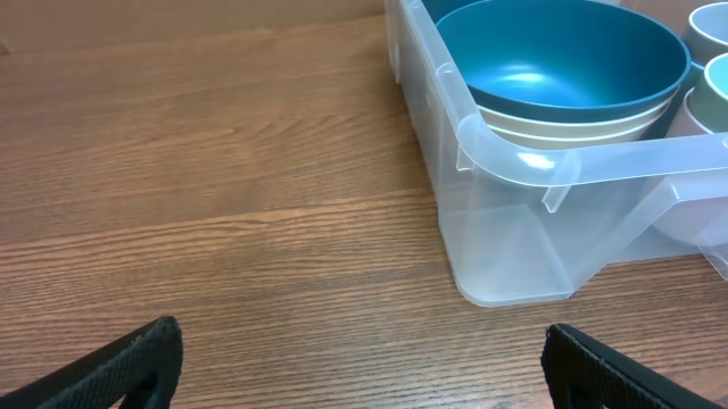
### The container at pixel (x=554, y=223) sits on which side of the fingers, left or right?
right

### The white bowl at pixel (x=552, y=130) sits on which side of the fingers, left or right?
right

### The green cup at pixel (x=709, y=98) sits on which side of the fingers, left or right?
right

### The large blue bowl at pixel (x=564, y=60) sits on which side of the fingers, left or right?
right

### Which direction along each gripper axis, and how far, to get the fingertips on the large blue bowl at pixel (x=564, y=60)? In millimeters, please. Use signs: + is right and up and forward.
176, 45, 277

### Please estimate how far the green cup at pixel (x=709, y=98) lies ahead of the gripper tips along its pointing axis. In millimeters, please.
126

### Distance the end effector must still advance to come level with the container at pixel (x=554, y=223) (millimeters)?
81

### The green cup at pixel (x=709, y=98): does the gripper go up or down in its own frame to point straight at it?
up

